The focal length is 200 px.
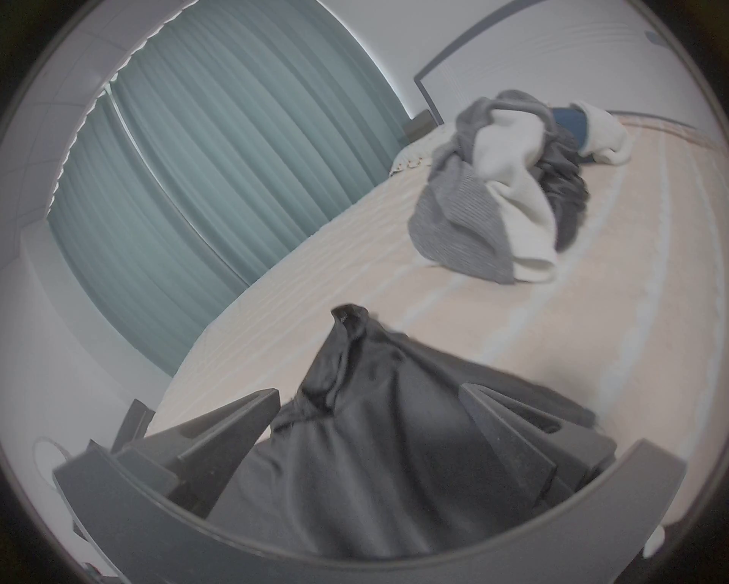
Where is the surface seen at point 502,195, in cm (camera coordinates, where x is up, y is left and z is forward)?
(8.0, -11.5, 13.2)

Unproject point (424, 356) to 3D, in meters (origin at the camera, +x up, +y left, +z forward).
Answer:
(-0.047, -0.044, 0.136)

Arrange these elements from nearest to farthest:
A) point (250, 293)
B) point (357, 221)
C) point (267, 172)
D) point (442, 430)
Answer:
point (442, 430) → point (357, 221) → point (250, 293) → point (267, 172)

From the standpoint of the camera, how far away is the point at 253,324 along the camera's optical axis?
46.7 cm

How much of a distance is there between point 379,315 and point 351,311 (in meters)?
0.034

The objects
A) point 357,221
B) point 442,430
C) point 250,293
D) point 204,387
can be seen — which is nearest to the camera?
point 442,430

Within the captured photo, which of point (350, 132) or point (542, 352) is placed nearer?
point (542, 352)

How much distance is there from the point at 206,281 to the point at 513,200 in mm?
1784

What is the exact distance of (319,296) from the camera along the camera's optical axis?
34.6 cm

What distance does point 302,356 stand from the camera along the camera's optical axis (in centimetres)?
24.1

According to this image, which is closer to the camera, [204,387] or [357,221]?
[204,387]

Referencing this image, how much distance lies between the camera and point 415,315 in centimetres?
18.3

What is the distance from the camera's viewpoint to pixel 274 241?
1.309m

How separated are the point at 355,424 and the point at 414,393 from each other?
46 mm

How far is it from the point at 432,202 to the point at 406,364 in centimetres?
16.8

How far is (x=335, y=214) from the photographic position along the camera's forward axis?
132.9cm

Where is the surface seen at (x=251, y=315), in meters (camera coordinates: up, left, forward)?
(-0.070, 0.344, 0.552)

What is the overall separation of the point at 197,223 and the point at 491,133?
165.6 centimetres

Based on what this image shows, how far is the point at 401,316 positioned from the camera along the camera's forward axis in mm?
192

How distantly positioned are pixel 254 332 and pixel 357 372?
358 millimetres

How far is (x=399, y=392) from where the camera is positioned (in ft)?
0.429

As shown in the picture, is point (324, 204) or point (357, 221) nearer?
point (357, 221)

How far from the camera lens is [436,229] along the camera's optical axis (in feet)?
0.615
